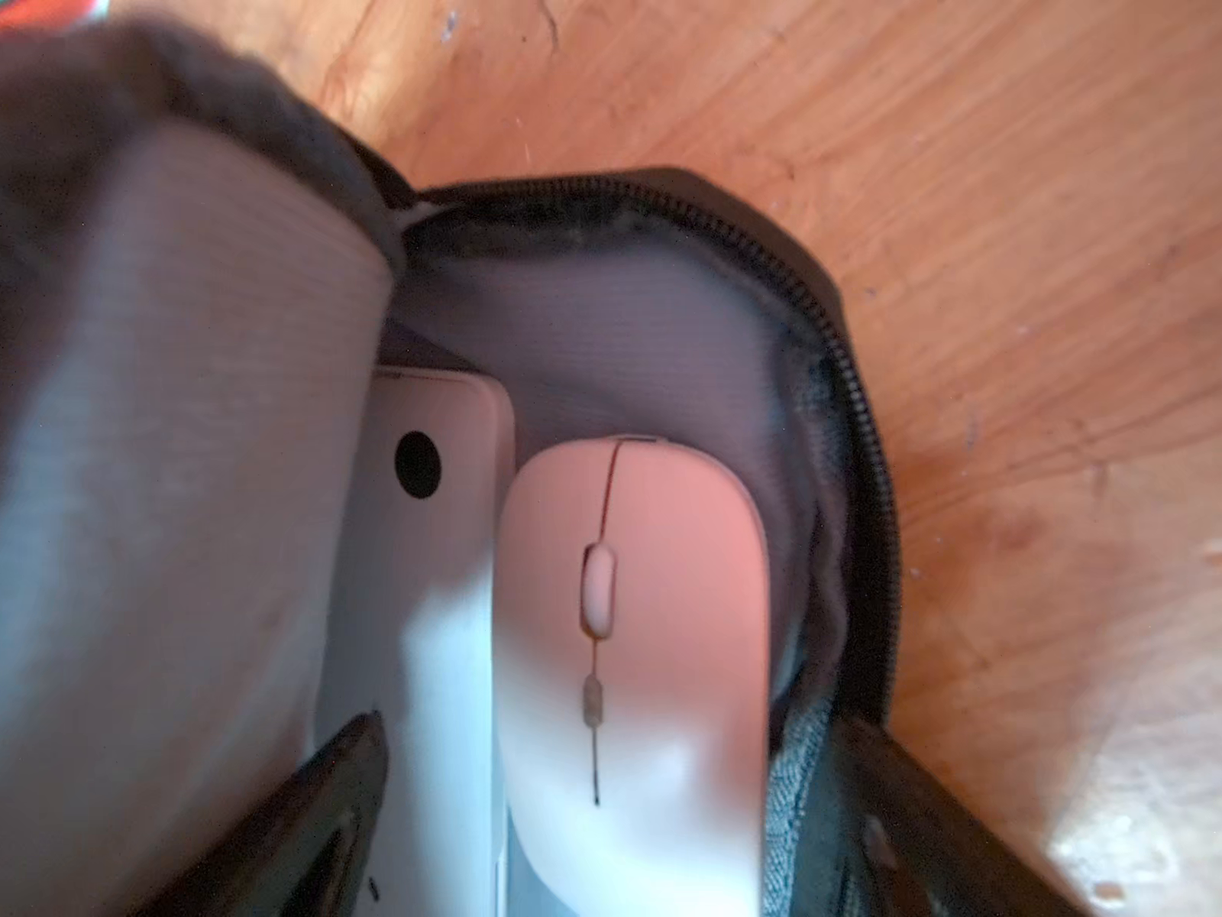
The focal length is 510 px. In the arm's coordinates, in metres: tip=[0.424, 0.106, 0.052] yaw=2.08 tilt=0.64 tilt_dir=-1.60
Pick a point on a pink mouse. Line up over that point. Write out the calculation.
Pink mouse: pixel (629, 604)
Going straight down, the gripper lands at: (645, 716)
Error right in the image: about -0.006 m
Error up in the image: about 0.020 m
Image right, in the arm's axes = (cos(yaw), sin(yaw)) = (cos(2.08), sin(2.08)) = (-0.487, 0.873)
Image up, in the arm's axes = (-sin(yaw), cos(yaw)) = (-0.873, -0.487)
Move = error right * image right + error up * image up = -0.006 * (-0.487, 0.873) + 0.020 * (-0.873, -0.487) = (-0.015, -0.015) m
New position = tip + move = (0.424, 0.106) + (-0.015, -0.015) = (0.409, 0.091) m
Length of the move = sqrt((-0.015)^2 + (-0.015)^2) = 0.021 m
Already lined up (within 0.02 m)? 0.021 >= 0.02, so no
